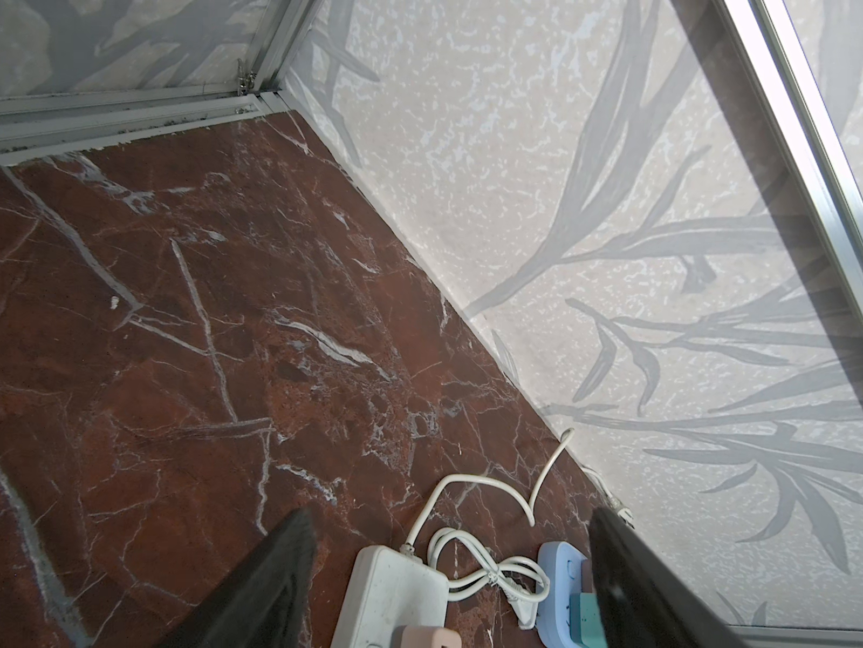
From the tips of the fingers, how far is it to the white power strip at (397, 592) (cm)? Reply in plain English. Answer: From the fingertips, the distance to the white power strip at (397, 592) comes to 22.2 centimeters.
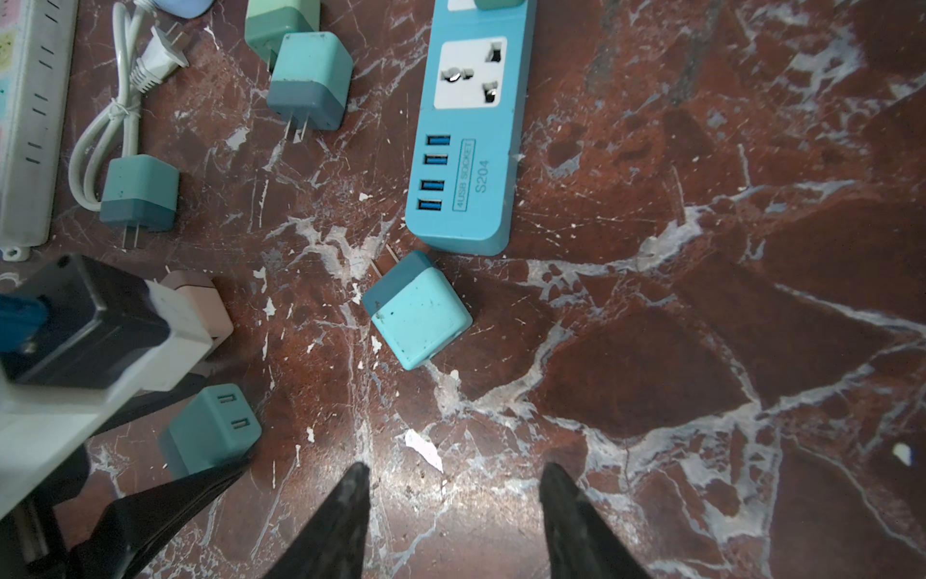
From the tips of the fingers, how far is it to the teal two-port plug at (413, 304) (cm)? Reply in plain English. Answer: From the fingertips, the distance to the teal two-port plug at (413, 304) comes to 8.4 centimeters.
